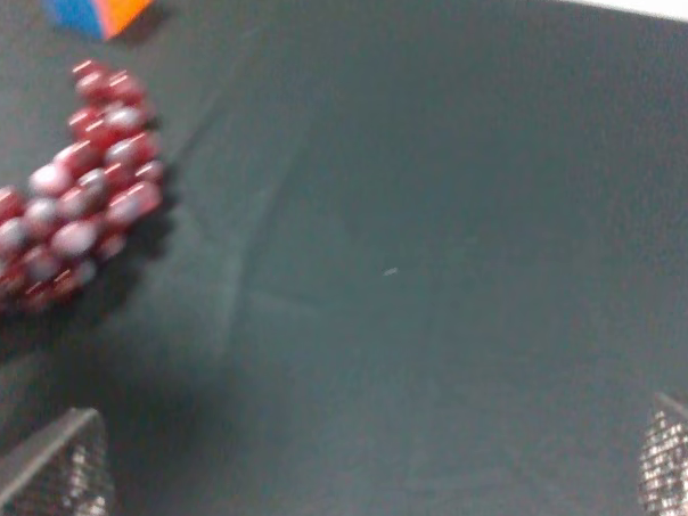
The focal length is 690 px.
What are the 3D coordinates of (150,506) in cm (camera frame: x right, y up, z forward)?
(-9.8, -12.6, 35.5)

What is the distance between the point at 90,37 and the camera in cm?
58.5

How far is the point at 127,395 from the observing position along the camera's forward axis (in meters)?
0.391

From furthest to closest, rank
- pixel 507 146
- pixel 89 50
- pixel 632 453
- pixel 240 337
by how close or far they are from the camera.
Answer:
pixel 89 50 > pixel 507 146 > pixel 240 337 > pixel 632 453

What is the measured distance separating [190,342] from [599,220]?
0.919 ft

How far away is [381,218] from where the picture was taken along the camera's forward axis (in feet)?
1.544

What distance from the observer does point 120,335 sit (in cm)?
41.4

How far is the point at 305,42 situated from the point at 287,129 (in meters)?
0.106

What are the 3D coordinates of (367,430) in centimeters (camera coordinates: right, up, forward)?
(1.3, -9.4, 37.9)

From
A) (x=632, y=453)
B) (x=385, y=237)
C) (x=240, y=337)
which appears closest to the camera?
(x=632, y=453)

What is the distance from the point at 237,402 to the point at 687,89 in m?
0.428

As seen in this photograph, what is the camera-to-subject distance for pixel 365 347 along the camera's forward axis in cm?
41.0

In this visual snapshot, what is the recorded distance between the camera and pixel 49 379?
0.397 meters

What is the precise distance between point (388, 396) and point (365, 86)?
269 millimetres

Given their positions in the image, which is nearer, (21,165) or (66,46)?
(21,165)

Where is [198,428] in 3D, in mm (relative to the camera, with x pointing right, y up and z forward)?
(-79, -93, 379)

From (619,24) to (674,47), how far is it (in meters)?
0.050

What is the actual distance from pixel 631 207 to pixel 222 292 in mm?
281

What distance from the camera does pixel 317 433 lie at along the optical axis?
0.378m

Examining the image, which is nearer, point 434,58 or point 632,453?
point 632,453

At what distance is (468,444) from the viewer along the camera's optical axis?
374mm

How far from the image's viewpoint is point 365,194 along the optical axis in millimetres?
483

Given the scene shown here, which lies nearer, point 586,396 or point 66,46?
point 586,396
